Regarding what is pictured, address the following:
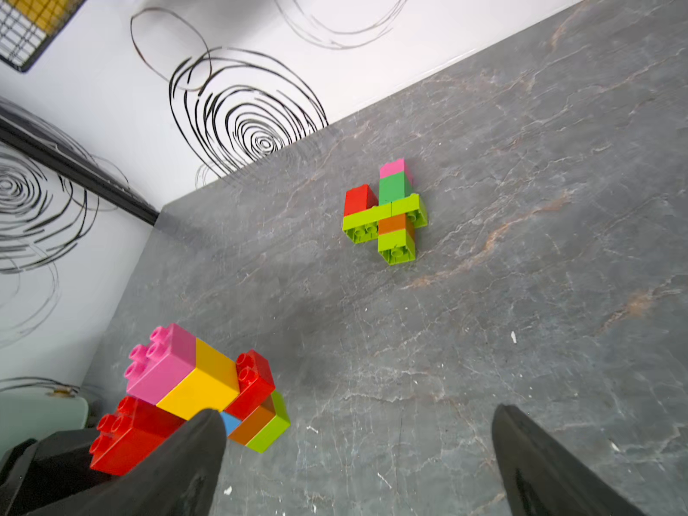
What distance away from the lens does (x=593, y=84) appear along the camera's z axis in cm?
28.9

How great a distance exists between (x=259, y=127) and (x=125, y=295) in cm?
46.0

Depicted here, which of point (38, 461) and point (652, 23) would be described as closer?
point (38, 461)

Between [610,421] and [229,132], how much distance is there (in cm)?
66.6

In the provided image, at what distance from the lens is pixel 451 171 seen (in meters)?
0.337

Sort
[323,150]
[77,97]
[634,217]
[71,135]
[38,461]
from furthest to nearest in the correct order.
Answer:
[71,135] → [77,97] → [323,150] → [634,217] → [38,461]

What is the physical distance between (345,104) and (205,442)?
51.8 cm

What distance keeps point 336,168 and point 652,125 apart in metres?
0.361

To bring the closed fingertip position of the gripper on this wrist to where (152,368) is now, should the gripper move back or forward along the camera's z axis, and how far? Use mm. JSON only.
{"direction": "forward", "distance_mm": 80}

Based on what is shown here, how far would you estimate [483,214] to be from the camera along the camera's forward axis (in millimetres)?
292

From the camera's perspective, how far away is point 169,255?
0.643m

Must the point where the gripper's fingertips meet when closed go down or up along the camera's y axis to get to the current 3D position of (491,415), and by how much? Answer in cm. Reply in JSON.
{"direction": "down", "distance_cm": 6.3}

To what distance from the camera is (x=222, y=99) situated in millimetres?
536

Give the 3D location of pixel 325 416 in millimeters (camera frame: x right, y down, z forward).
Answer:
(-17, 148, 290)

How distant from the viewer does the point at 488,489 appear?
0.200 meters

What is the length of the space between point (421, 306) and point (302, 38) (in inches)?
15.98

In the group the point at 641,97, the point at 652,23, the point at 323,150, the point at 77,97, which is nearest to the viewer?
the point at 641,97

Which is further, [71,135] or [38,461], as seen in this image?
[71,135]

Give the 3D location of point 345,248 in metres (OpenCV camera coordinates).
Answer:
(0.002, -0.012, 0.376)

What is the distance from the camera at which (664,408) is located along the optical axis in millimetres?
171

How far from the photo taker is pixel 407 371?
265 mm

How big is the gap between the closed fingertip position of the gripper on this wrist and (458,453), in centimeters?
17.4

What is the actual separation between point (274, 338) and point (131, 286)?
19.41 inches

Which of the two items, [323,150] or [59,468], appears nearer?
[59,468]

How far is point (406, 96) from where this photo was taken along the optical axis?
0.447 m

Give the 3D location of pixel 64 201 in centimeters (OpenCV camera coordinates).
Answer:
(-62.9, -11.9, 68.2)

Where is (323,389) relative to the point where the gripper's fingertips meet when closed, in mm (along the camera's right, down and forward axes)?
(-26, 78, 209)
